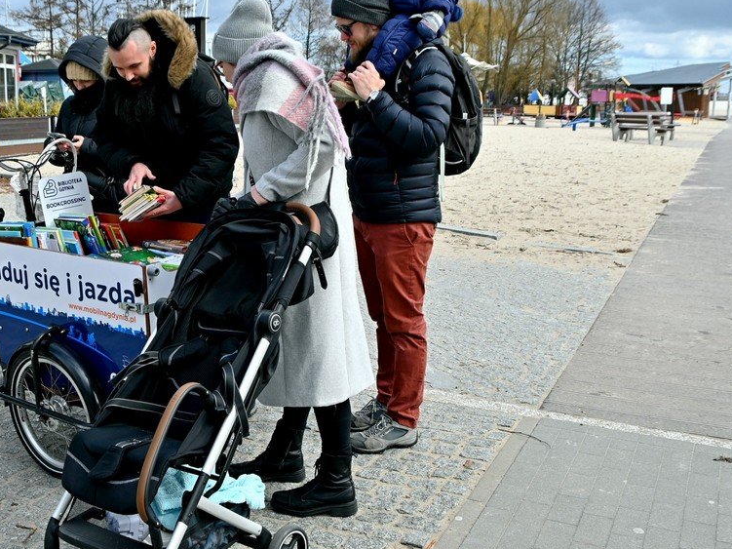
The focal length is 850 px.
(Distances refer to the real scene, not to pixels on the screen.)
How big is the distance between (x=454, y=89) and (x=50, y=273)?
203 centimetres

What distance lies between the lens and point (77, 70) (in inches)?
183

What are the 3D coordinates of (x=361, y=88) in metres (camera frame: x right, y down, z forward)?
(-0.02, -0.79, 3.56)

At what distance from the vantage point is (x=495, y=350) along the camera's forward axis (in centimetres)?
588

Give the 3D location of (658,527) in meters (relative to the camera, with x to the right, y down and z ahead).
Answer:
(1.16, 1.00, 3.48)

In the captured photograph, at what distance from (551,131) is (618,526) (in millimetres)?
41880

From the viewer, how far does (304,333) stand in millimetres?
3305

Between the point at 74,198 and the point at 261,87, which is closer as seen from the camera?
the point at 261,87

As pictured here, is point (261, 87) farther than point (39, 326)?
No

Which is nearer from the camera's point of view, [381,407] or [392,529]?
[392,529]

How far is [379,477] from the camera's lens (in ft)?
12.7

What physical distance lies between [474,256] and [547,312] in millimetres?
2446

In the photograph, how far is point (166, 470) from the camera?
2516 millimetres

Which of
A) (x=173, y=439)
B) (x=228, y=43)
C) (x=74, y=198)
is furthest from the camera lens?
(x=74, y=198)

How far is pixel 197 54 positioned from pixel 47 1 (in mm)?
38661

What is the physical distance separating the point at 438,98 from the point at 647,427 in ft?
6.91

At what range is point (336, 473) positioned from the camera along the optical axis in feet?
11.4

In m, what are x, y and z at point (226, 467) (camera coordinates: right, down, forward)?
(-0.45, 0.63, 2.74)

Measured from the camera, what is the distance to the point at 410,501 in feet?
12.0

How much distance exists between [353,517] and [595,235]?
808cm

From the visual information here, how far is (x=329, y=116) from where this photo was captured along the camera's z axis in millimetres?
3156

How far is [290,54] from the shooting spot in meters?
3.17

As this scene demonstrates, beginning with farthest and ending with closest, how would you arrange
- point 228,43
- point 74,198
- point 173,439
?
point 74,198, point 228,43, point 173,439
